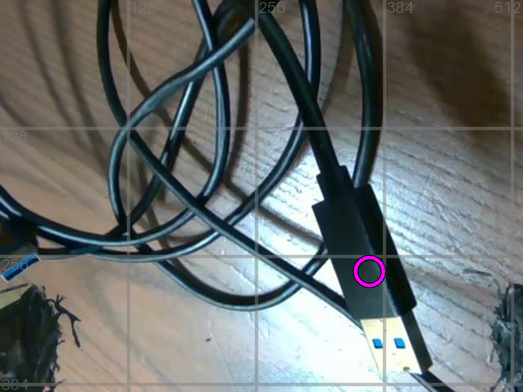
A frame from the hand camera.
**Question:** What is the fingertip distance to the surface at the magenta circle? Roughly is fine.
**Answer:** The gap between the jaw tips and the surface at the magenta circle is about 28 mm.

